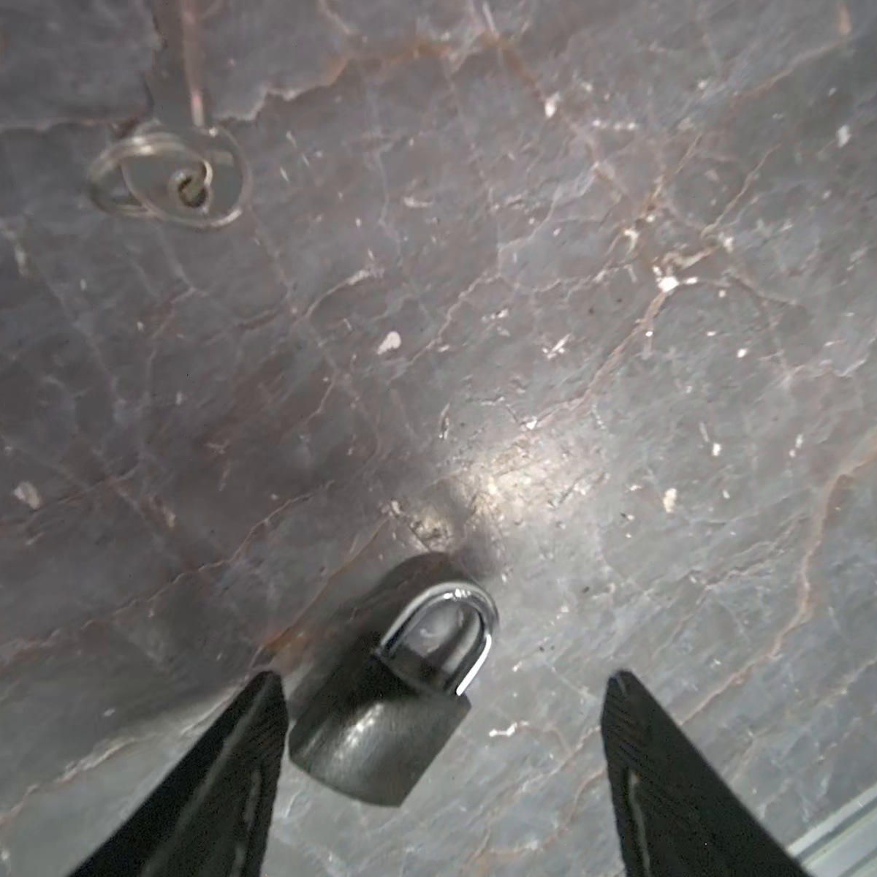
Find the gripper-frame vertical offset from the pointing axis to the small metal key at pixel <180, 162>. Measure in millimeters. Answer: up 87
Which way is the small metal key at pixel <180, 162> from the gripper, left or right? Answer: left
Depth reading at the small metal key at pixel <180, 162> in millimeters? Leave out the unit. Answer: 85
